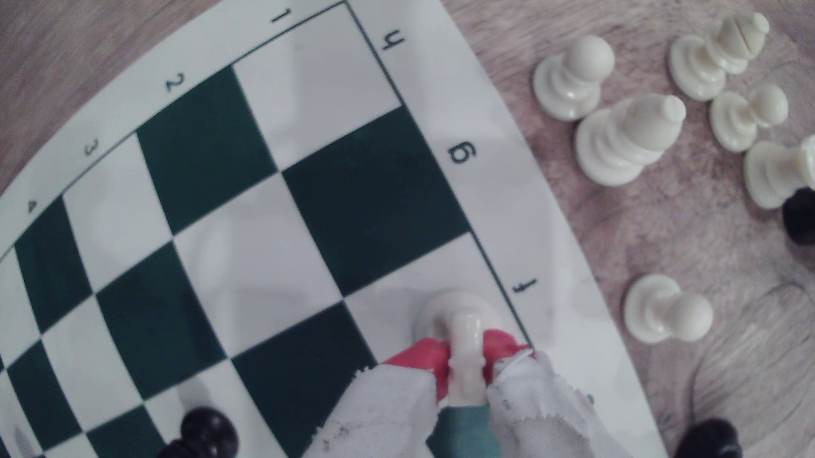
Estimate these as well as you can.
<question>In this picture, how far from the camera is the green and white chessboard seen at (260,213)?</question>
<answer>The green and white chessboard seen at (260,213) has a depth from the camera of 13.0 centimetres.</answer>
